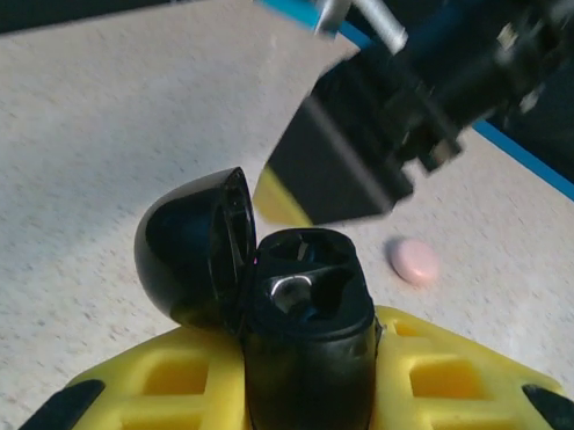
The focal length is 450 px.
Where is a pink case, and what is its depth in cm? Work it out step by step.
Position in the image: (413, 259)
Endpoints: (395, 242), (433, 279)
Size in pixels = sqrt((433 - 395)^2 + (279 - 242)^2) = 53 px
Actual size ≈ 4.9 cm
Distance = focal length * actual size / size in pixels = 450 * 4.9 / 53 = 41.6 cm
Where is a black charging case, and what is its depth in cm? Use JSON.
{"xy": [309, 339], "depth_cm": 6.7}
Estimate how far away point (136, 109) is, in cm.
47.0
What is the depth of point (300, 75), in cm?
62.8
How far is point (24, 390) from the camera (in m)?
0.271
